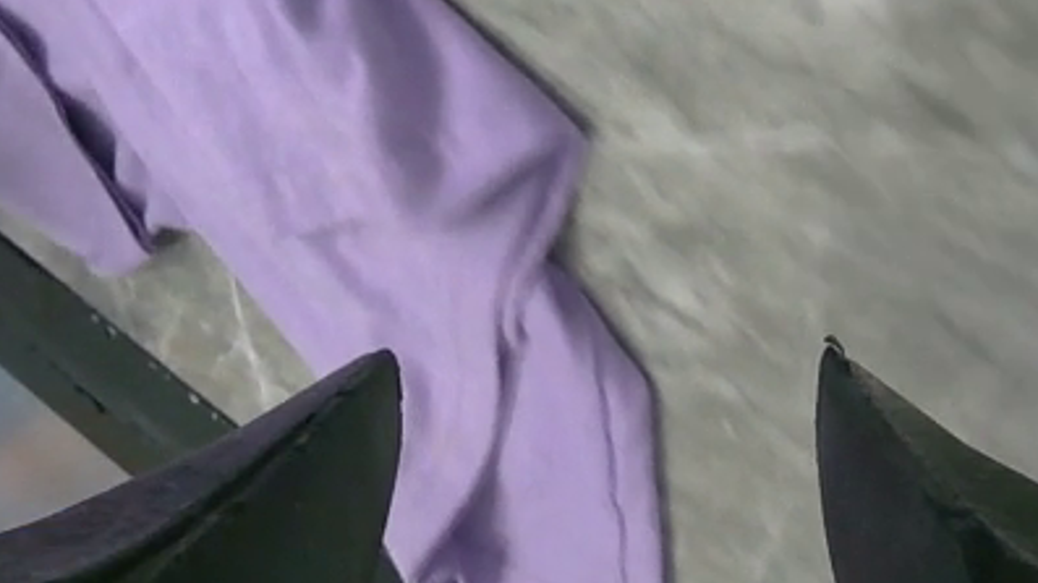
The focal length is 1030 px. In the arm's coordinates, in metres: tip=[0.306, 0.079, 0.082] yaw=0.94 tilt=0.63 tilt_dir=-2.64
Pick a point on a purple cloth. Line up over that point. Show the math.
Purple cloth: at (181, 1)
Going straight down, the gripper lands at: (817, 168)
Gap right in the picture ≈ -0.162 m
Gap up in the picture ≈ 0.005 m
Picture right, in the arm's axes = (cos(yaw), sin(yaw)) = (cos(0.94), sin(0.94)) = (0.590, 0.808)
Picture up, in the arm's axes = (-sin(yaw), cos(yaw)) = (-0.808, 0.590)
Move = gap right × picture right + gap up × picture up = -0.162 × (0.590, 0.808) + 0.005 × (-0.808, 0.590) = (-0.100, -0.128) m
Target = tip + move = (0.306, 0.079) + (-0.100, -0.128) = (0.206, -0.049) m
Length of the move = √((-0.100)² + (-0.128)²) = 0.162 m
Lined up before moving (within 0.02 m)? 0.162 ≥ 0.02, so no
